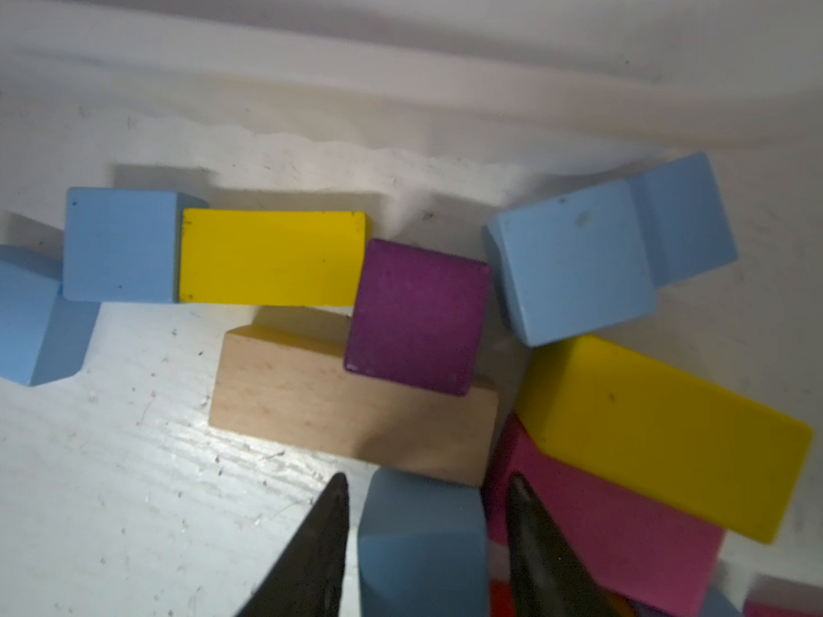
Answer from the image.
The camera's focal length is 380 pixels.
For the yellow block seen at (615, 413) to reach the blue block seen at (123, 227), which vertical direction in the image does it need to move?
Up

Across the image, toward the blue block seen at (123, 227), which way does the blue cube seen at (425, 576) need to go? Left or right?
Left

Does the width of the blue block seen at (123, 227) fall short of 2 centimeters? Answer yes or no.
No

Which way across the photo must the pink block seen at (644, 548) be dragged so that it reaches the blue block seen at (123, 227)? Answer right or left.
Left

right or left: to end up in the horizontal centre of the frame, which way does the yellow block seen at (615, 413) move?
Left

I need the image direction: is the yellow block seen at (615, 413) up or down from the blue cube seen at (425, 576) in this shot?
Up

